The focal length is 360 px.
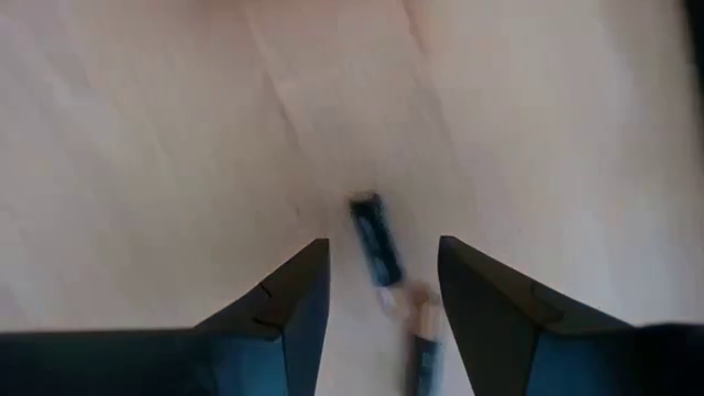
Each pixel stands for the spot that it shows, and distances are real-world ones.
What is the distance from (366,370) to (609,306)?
0.341ft

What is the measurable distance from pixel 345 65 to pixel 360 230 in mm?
55

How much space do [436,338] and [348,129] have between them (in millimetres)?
81

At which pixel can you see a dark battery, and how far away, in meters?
(374,235), 0.119 meters

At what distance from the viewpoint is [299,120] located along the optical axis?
0.12 meters

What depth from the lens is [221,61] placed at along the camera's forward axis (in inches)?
4.29

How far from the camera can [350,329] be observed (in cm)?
12.8

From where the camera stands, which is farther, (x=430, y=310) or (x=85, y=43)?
(x=430, y=310)

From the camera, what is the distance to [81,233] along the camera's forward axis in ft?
0.36

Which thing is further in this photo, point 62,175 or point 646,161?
point 646,161

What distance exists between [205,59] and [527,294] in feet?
0.35

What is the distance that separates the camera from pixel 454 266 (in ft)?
0.30

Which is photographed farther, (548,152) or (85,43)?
(548,152)

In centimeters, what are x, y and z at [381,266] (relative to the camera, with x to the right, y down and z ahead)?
(1.0, 2.4, 12.1)

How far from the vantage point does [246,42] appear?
0.359 feet

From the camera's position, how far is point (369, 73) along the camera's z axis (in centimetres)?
11.8

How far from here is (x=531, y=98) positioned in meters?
0.13

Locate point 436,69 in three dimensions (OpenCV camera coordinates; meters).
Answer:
(0.029, -0.043, 0.120)
